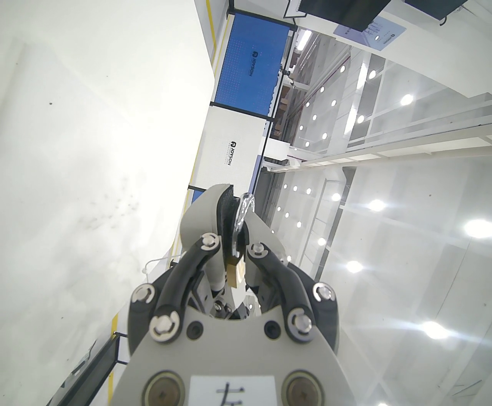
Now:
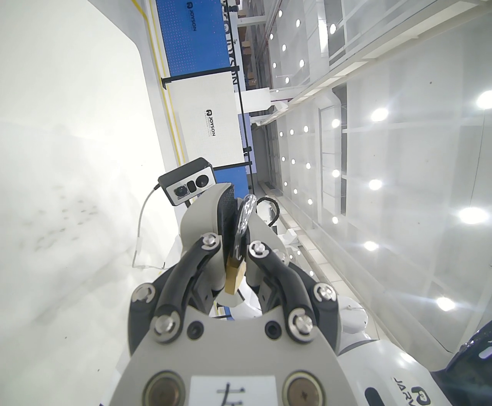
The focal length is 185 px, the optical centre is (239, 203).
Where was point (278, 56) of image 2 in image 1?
[306, 122]
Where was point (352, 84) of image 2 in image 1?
[361, 170]
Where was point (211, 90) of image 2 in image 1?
[242, 127]
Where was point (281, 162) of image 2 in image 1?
[276, 210]
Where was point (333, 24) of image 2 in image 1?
[362, 116]
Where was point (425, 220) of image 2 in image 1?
[390, 318]
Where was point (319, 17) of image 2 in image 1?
[352, 106]
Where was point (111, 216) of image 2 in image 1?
[142, 215]
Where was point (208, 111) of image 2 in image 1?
[233, 143]
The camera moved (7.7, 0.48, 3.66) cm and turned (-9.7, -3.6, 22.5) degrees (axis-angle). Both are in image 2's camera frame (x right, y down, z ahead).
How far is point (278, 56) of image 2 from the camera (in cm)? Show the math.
Match in image 1: (306, 122)
Lens distortion: too large to triangulate
Depth: about 587.1 cm
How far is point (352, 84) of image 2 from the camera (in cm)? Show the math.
Match in image 1: (361, 170)
Lens distortion: too large to triangulate
Depth: about 409.1 cm
